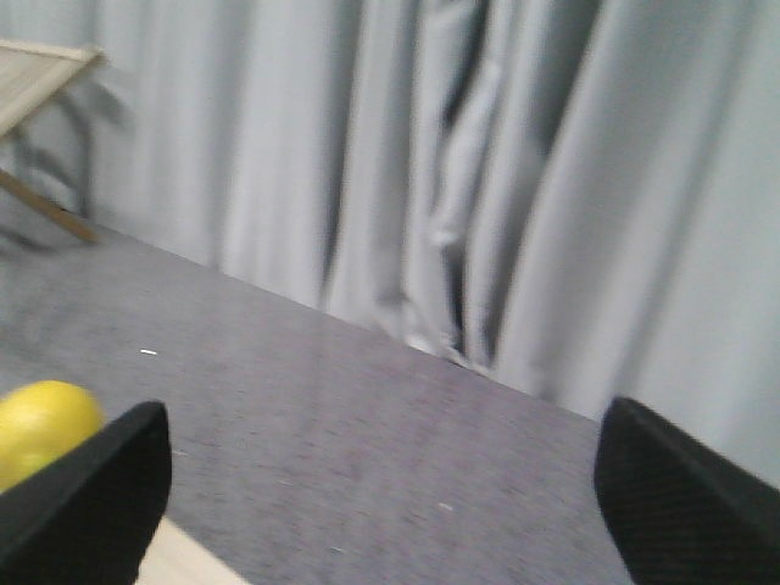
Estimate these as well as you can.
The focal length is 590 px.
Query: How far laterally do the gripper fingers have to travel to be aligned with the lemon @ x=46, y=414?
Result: left by 19.6 cm
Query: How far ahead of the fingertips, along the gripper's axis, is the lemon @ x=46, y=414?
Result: 19.9 cm
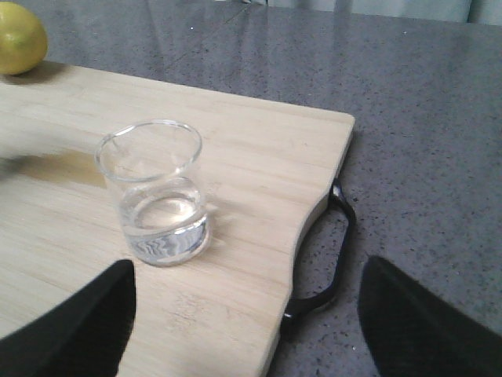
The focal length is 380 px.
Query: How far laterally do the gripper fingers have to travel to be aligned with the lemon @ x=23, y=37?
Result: left by 20.2 cm
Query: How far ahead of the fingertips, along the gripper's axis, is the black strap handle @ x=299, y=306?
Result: 5.1 cm
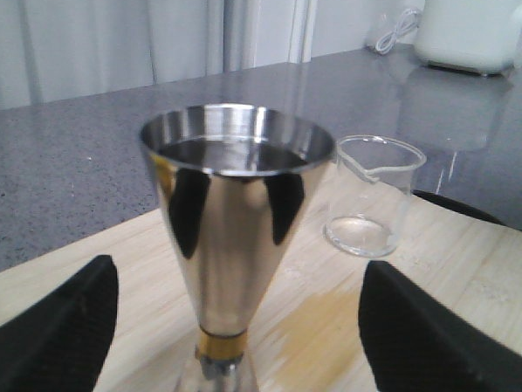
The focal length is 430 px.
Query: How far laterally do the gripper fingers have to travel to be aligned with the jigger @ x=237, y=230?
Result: left by 0.1 cm
